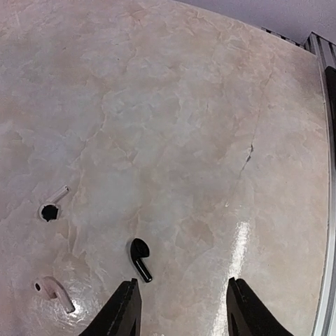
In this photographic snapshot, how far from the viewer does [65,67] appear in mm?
246

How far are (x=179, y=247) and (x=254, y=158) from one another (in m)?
0.109

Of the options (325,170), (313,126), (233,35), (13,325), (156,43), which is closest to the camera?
(13,325)

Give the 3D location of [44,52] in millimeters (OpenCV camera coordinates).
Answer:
(-153, -140, 255)

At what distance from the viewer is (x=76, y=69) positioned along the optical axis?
246 mm

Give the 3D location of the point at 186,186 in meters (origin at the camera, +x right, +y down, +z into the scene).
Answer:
(0.015, 0.016, 0.202)

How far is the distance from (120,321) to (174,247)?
0.379 ft

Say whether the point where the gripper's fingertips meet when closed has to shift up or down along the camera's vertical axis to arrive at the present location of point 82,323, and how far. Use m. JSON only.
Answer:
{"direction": "down", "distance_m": 0.060}

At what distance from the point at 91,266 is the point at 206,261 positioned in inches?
3.39

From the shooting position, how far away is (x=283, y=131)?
0.243 meters

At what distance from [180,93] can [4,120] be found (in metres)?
0.183

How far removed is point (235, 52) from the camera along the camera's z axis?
0.294 m

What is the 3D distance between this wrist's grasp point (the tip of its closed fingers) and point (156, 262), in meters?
0.082

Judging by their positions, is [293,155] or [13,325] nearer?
[13,325]

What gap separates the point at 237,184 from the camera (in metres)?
0.208

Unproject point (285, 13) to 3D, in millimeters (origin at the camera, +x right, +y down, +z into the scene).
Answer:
(213, -288, 359)

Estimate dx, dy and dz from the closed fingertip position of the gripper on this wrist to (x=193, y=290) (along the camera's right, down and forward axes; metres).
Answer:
(0.012, 0.039, 0.072)

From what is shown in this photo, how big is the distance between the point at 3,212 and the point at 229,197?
0.191 meters

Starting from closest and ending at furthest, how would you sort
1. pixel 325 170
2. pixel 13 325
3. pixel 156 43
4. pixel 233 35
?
pixel 13 325
pixel 325 170
pixel 156 43
pixel 233 35

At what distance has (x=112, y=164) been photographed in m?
0.202

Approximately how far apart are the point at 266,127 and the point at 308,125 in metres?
0.063

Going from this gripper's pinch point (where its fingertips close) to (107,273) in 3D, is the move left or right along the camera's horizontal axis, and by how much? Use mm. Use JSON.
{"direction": "left", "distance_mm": 50}

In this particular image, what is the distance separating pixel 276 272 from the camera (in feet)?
0.581

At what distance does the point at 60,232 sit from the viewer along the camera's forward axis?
0.566 ft

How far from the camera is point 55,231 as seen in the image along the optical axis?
0.172 meters

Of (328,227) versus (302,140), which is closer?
(328,227)
